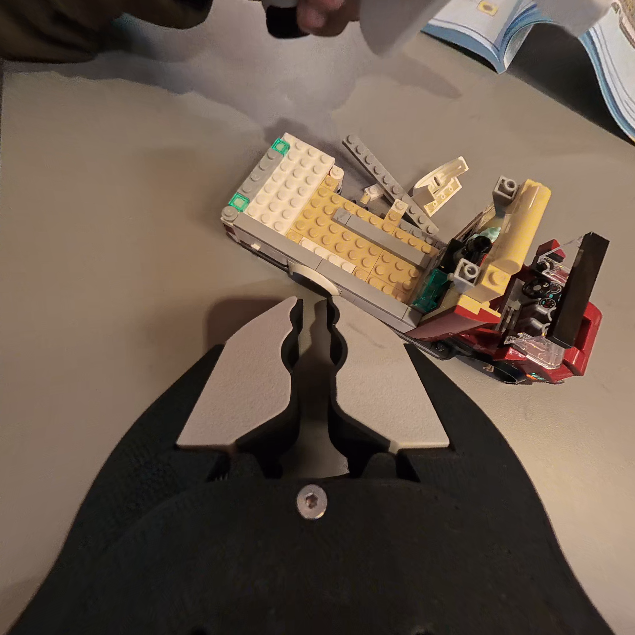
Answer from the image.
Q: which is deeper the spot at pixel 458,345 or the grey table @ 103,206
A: grey table @ 103,206
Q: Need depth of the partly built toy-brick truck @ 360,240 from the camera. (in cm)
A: 14.4
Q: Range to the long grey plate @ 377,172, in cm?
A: 15.9
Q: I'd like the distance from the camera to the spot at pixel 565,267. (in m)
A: 0.109
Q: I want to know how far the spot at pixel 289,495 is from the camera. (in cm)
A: 5.1
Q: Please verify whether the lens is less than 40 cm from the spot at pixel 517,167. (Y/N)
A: Y
